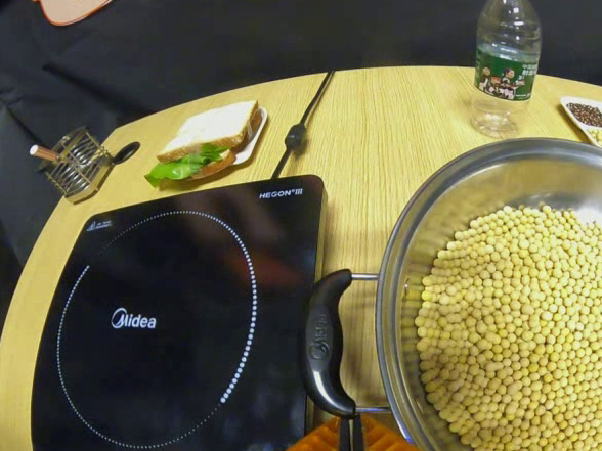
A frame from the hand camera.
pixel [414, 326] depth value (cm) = 18.5
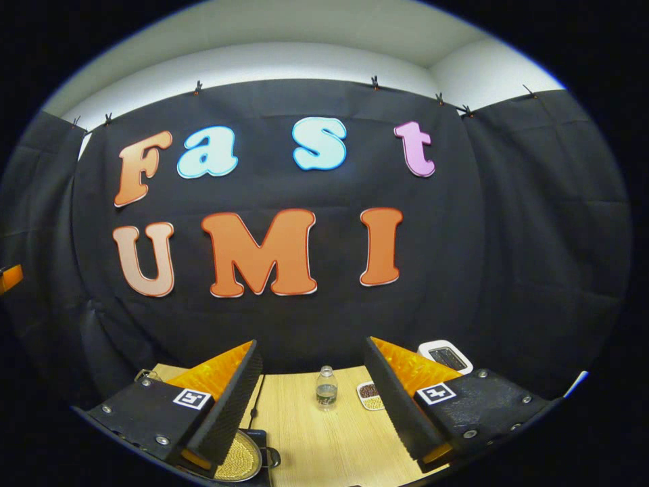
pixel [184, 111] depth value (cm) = 57.6
